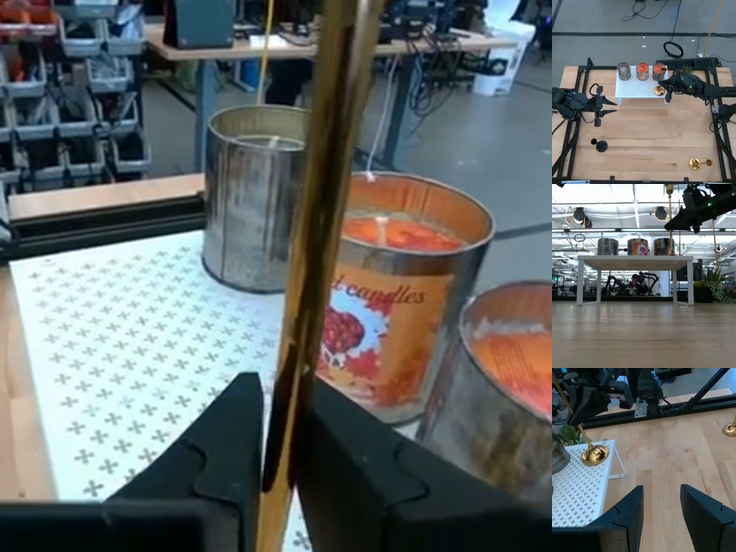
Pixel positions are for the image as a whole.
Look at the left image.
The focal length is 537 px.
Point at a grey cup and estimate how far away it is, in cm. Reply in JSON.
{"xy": [263, 196], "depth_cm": 28.1}
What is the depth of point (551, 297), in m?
0.17
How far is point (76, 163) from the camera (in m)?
2.15
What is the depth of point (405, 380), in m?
0.22
